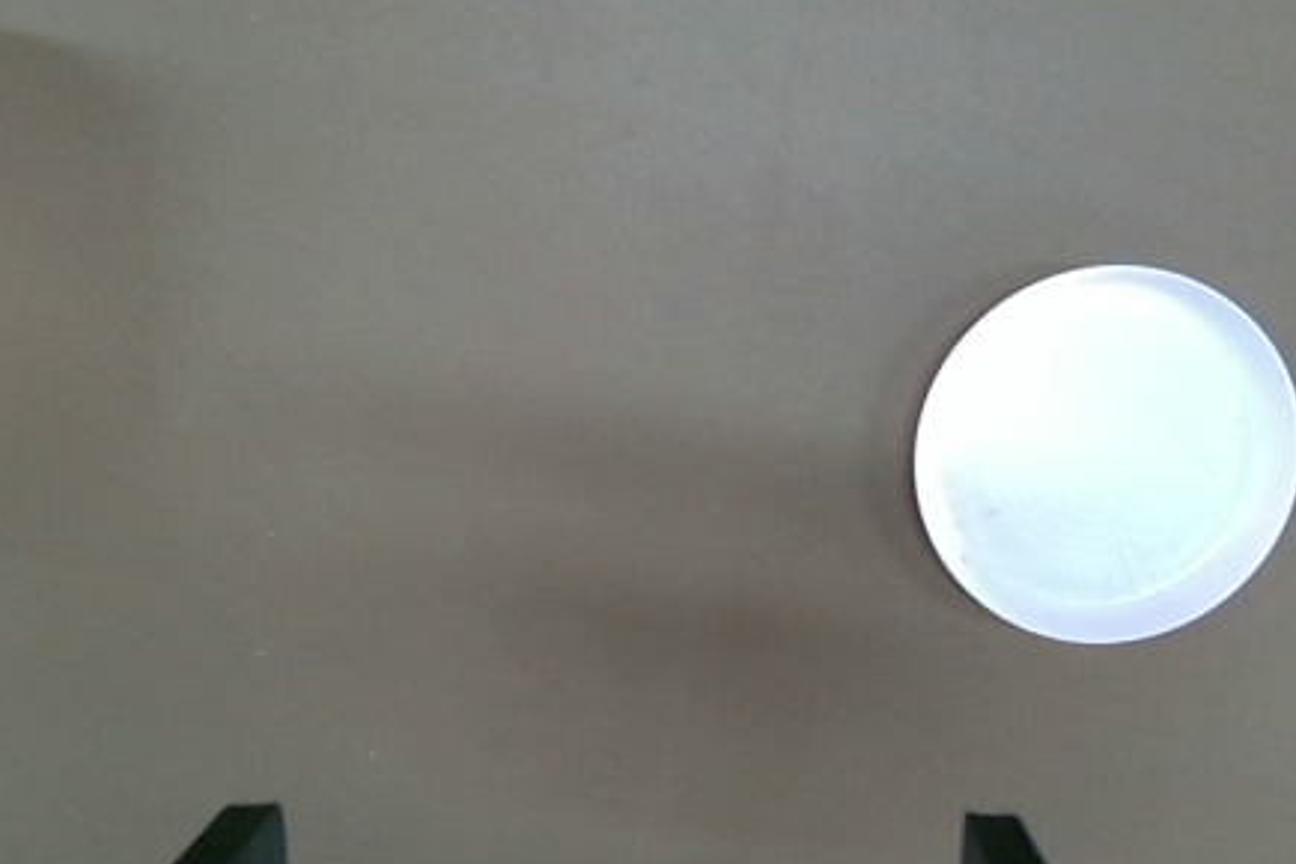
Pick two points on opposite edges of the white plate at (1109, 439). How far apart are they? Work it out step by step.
True span ≈ 18.5 cm
Opposite edges: (1108, 266), (1108, 642)
Span in pixels = 642 - 266 = 376 px
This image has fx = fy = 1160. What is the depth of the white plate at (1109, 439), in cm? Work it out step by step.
Distance from the camera = focal length × true span / span in pixels = 1160 × 18.5 / 376 = 57.1 cm
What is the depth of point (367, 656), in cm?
60.1
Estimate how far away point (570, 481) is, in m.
0.582
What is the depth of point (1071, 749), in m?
0.597
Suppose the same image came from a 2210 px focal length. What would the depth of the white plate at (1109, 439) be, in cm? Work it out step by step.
Distance from the camera = focal length × true span / span in pixels = 2210 × 18.5 / 376 = 108.7 cm
